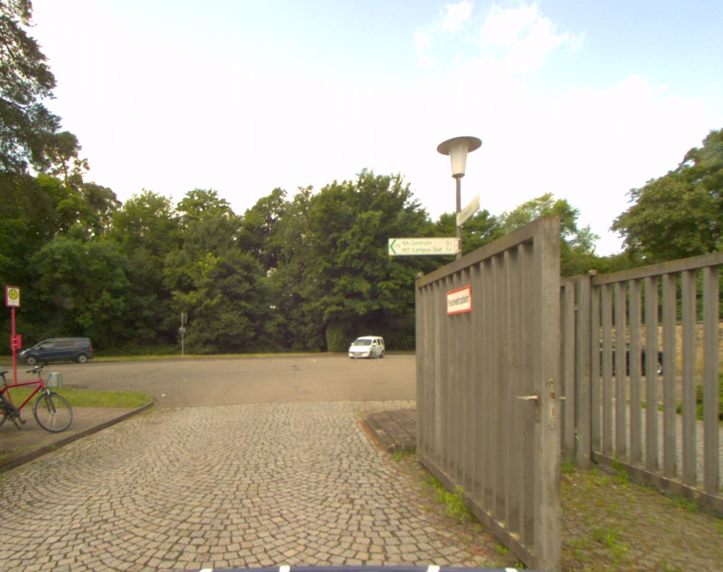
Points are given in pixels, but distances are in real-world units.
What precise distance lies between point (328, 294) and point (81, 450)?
4602cm

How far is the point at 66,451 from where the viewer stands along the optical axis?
6.13 meters

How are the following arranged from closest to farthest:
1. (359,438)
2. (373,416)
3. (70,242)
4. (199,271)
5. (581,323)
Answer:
(581,323) < (359,438) < (373,416) < (70,242) < (199,271)

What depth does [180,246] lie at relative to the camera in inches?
2104

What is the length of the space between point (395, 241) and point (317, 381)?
1308 inches

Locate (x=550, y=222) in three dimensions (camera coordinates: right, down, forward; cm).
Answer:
(2582, -857, 7019)

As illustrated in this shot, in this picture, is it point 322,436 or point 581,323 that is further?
point 322,436

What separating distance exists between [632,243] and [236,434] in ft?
153

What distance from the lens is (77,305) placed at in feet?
133

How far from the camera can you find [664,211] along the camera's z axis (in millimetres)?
42485

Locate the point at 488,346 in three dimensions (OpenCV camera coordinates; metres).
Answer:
(0.89, 0.46, 3.42)

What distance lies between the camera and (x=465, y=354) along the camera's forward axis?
383 centimetres

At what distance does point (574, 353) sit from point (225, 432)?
583 cm

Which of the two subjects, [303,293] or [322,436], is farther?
[303,293]

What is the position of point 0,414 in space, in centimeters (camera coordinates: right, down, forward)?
(-604, 209, 628)

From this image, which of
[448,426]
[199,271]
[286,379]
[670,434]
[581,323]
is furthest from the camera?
[199,271]

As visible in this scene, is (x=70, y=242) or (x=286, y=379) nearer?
(x=286, y=379)

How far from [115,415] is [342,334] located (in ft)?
121

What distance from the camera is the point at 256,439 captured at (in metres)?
7.27

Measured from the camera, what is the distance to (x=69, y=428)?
6.70 meters

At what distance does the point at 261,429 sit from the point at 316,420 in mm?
1346

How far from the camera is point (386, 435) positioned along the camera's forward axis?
6891 mm

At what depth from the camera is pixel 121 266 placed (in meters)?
38.5
